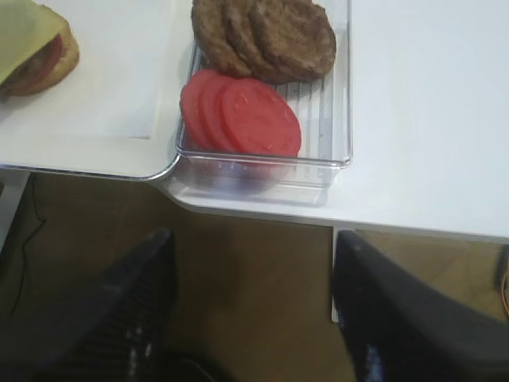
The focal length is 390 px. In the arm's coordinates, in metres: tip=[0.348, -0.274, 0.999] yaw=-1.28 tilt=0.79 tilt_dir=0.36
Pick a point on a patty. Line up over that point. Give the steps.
Patty: pixel (294, 35)
Spot straight below the gripper: (276, 336)
Error right in the picture ~ 0.025 m
Error up in the picture ~ 0.227 m
Picture right, in the arm's axes = (cos(yaw), sin(yaw)) = (cos(-1.28), sin(-1.28)) = (0.287, -0.958)
Picture up, in the arm's axes = (-sin(yaw), cos(yaw)) = (0.958, 0.287)
Move = error right * picture right + error up * picture up = 0.025 * (0.287, -0.958) + 0.227 * (0.958, 0.287) = (0.225, 0.041) m
Target = tip + move = (0.348, -0.274) + (0.225, 0.041) = (0.573, -0.233) m
Length of the move = sqrt(0.225**2 + 0.041**2) = 0.229 m
Already lined up (within 0.02 m)? 0.229 >= 0.02, so no
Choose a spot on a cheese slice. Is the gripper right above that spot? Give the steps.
Cheese slice: pixel (27, 27)
Spot straight below the gripper: (276, 336)
Error right in the picture ~ -0.206 m
Error up in the picture ~ 0.228 m
Picture right, in the arm's axes = (cos(yaw), sin(yaw)) = (cos(-1.28), sin(-1.28)) = (0.287, -0.958)
Picture up, in the arm's axes = (-sin(yaw), cos(yaw)) = (0.958, 0.287)
Move = error right * picture right + error up * picture up = -0.206 * (0.287, -0.958) + 0.228 * (0.958, 0.287) = (0.159, 0.263) m
Target = tip + move = (0.348, -0.274) + (0.159, 0.263) = (0.507, -0.011) m
Length of the move = sqrt(0.159**2 + 0.263**2) = 0.307 m
Lined up (within 0.02 m)? 0.307 >= 0.02, so no
